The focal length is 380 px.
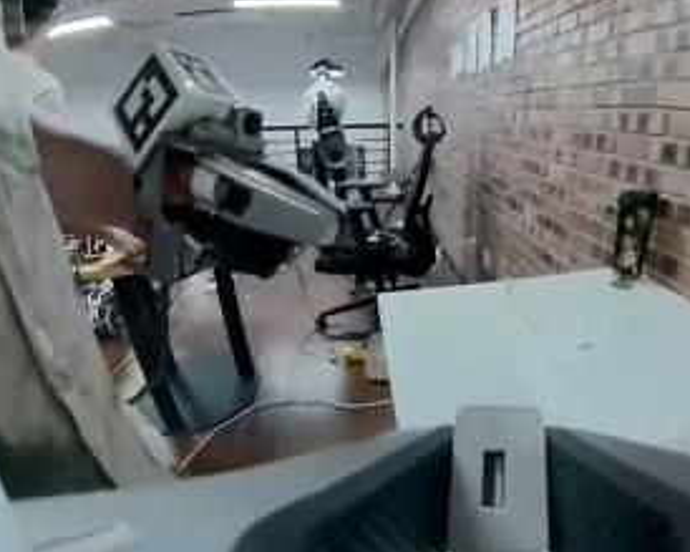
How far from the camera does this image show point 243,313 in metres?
2.436

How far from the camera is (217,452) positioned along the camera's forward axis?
4.648 ft

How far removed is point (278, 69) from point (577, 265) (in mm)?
5049

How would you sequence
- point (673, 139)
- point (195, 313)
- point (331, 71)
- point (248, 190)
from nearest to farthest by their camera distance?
point (248, 190)
point (673, 139)
point (195, 313)
point (331, 71)

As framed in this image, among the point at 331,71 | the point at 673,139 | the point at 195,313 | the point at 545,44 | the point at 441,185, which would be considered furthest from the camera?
the point at 331,71

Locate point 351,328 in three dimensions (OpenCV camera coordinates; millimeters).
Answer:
(28, 281, 2103)

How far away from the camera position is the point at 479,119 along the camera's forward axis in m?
1.806

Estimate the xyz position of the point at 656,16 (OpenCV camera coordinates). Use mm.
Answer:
(598, -560, 505)

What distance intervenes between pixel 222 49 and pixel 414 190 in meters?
4.708

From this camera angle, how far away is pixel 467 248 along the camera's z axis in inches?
87.42

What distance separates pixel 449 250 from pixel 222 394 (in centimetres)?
176.3

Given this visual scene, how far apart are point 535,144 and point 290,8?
15.344 feet

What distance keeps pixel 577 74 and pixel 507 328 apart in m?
0.817

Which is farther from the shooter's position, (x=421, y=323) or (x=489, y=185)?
(x=489, y=185)

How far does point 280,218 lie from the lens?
10.09 inches

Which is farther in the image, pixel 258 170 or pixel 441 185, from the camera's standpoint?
pixel 441 185

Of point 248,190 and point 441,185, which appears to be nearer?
point 248,190

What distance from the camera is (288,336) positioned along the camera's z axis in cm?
213.6

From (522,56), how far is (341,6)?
4.131 metres

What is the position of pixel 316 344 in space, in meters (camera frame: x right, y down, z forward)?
(-0.153, 0.344, 2.032)

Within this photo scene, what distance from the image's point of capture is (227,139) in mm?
281

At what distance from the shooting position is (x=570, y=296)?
0.630 metres

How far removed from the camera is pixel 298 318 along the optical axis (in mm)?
2292
